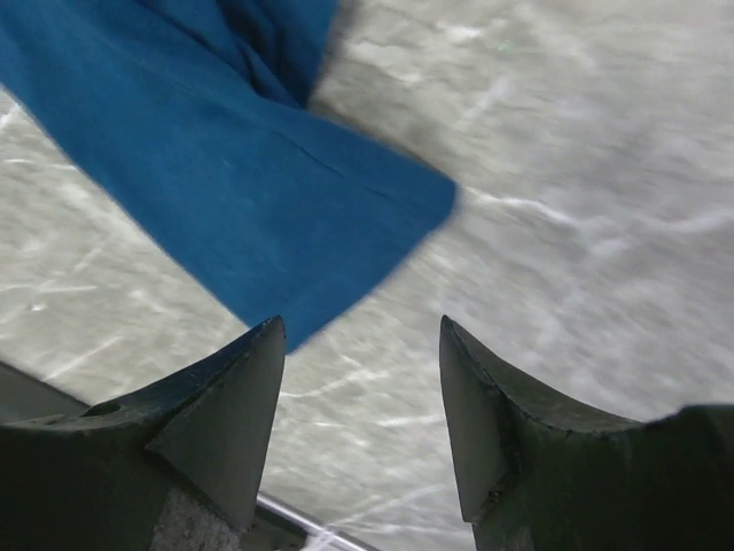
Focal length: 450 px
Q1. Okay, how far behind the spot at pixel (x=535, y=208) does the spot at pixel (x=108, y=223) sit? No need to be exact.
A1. 37 millimeters.

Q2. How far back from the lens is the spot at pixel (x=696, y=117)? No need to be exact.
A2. Somewhere near 187 millimeters.

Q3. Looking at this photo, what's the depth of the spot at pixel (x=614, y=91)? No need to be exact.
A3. Roughly 186 millimeters from the viewpoint.

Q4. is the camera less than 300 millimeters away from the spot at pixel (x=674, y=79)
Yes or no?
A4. Yes.

